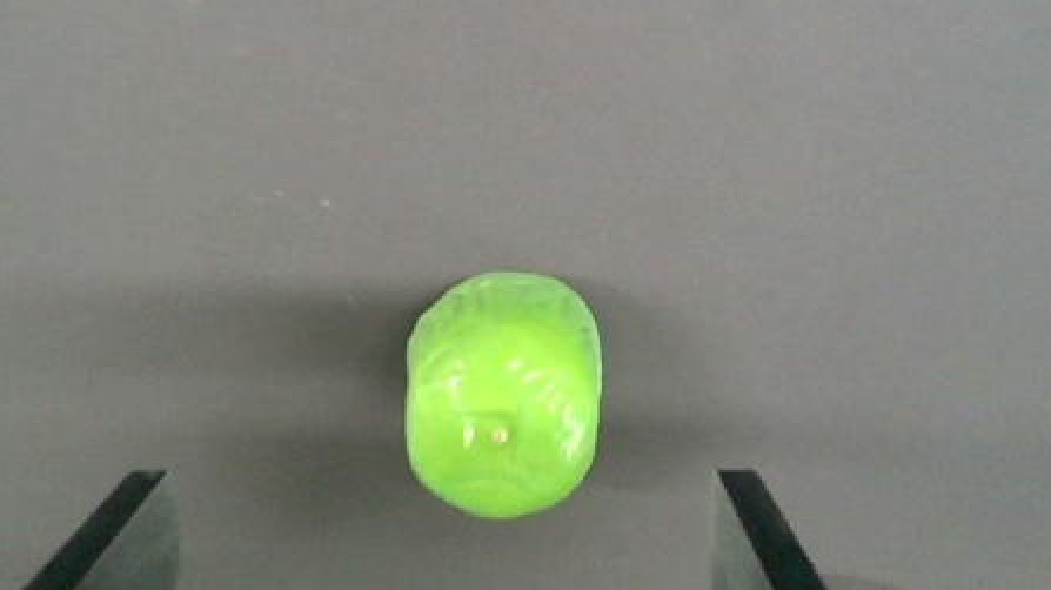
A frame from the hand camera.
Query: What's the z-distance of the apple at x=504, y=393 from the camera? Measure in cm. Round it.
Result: 26 cm
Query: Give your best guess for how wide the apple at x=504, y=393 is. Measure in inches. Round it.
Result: 2 in
